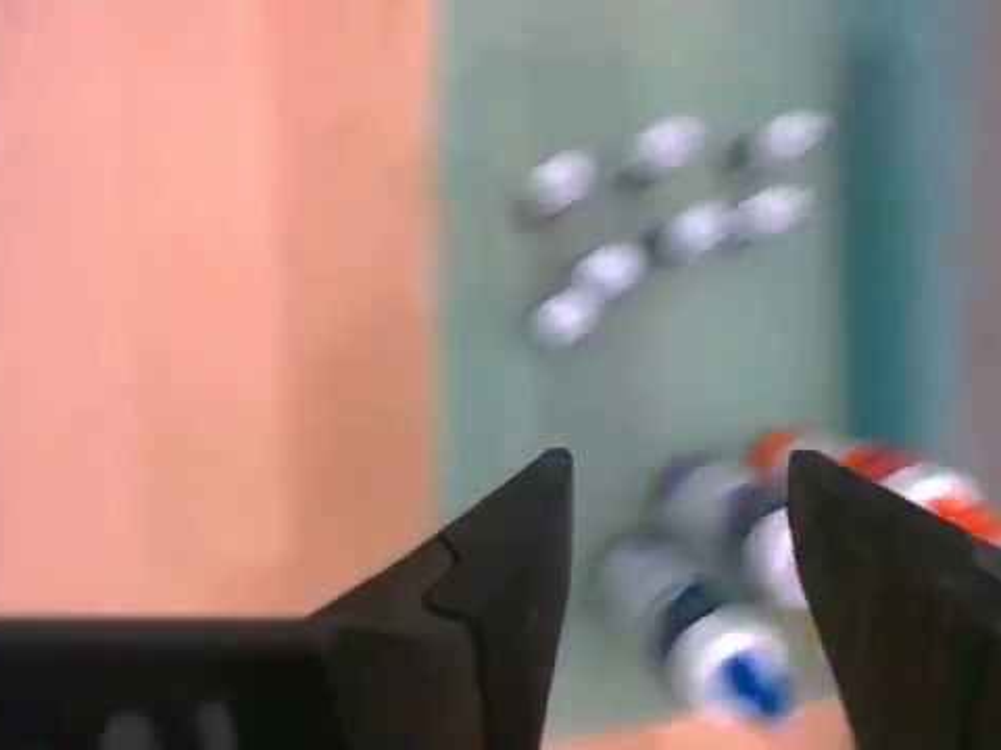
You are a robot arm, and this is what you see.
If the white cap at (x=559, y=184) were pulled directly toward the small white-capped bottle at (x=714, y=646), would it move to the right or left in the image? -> right
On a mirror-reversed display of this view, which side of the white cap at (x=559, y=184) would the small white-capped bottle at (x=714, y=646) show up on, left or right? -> left
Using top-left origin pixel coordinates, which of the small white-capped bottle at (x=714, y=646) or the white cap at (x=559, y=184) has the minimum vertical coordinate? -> the white cap
